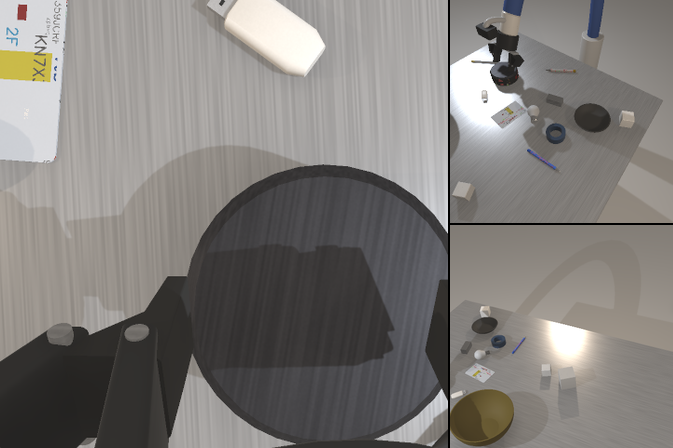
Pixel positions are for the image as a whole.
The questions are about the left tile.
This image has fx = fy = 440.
Compute the distance along the gripper's forward axis from the finger tips to the can seen at (320, 304).
Answer:
0.6 inches
The plug seen at (272, 33) on the left side of the tool? Answer yes or no.
Answer:
Yes
Quick check: fingertips to the plug seen at (272, 33), along the approach axis, how far?
Answer:
3.0 inches
